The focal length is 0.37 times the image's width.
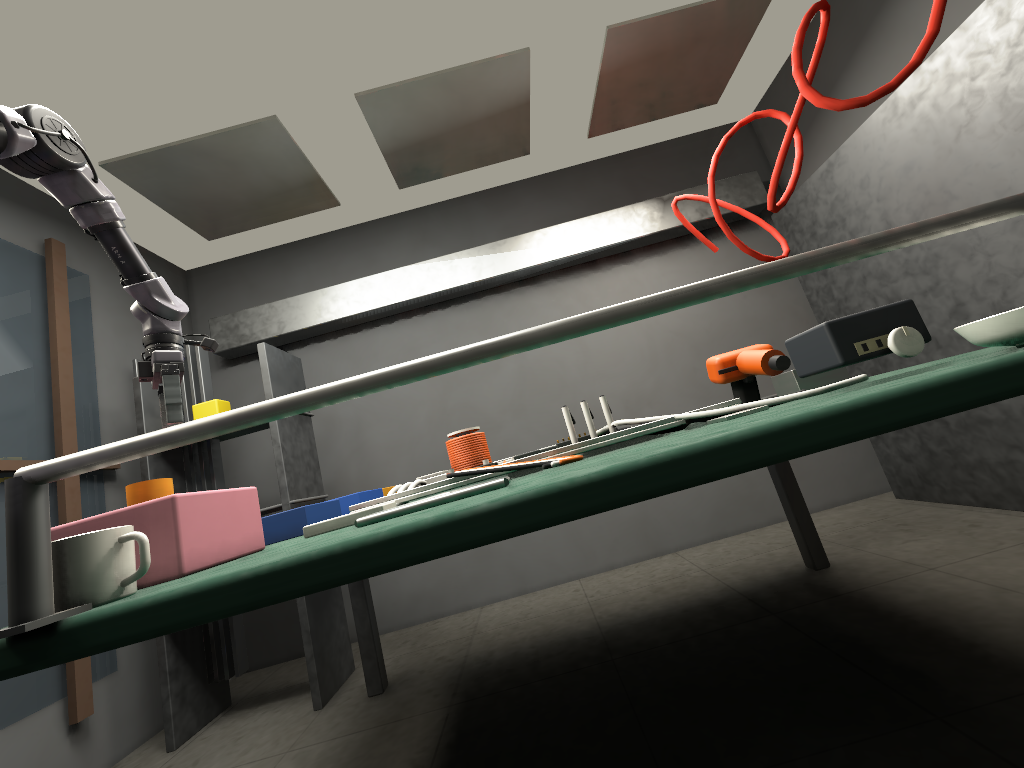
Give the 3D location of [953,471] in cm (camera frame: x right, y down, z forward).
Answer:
(211.8, 42.0, 194.6)

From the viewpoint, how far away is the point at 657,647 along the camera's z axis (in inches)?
57.10

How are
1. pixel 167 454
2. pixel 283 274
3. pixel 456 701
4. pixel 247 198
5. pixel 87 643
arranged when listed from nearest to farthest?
pixel 87 643, pixel 456 701, pixel 167 454, pixel 247 198, pixel 283 274

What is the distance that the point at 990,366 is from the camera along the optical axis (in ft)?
1.609

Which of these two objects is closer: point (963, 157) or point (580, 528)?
point (963, 157)

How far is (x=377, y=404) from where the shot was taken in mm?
2683

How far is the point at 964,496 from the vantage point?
192.7 cm

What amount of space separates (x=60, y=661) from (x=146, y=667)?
2.163 m

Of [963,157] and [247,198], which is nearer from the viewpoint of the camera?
[963,157]

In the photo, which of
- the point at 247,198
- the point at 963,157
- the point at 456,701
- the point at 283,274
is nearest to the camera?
the point at 456,701

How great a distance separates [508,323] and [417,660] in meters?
1.954

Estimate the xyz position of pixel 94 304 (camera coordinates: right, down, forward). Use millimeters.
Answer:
(-2237, -426, 2174)

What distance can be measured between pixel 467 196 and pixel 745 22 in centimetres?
184.9

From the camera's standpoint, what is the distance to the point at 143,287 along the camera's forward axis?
0.831 metres

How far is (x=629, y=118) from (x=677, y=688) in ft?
9.841

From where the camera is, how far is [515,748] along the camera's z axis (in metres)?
1.136

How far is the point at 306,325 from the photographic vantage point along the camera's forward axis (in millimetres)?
2647

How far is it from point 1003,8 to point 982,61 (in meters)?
0.143

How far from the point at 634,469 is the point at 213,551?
2.517 feet

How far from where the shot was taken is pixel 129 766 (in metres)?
1.658

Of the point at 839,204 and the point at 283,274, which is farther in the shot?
the point at 283,274

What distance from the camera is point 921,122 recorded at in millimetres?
1688

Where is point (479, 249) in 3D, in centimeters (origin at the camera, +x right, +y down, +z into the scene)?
(-21.6, -89.4, 269.7)
